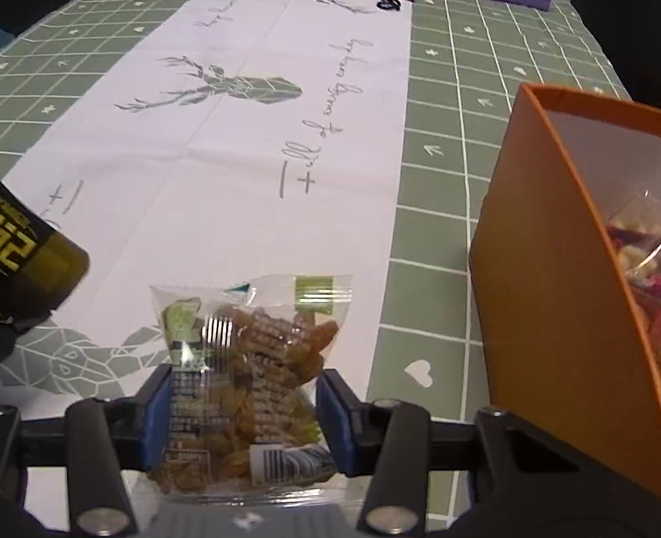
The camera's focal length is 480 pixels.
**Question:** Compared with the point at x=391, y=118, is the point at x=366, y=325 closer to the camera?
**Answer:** yes

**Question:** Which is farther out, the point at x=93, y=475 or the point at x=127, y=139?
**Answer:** the point at x=127, y=139

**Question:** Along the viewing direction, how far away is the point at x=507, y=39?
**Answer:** 537 millimeters

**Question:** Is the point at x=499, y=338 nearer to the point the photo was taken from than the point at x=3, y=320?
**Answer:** no

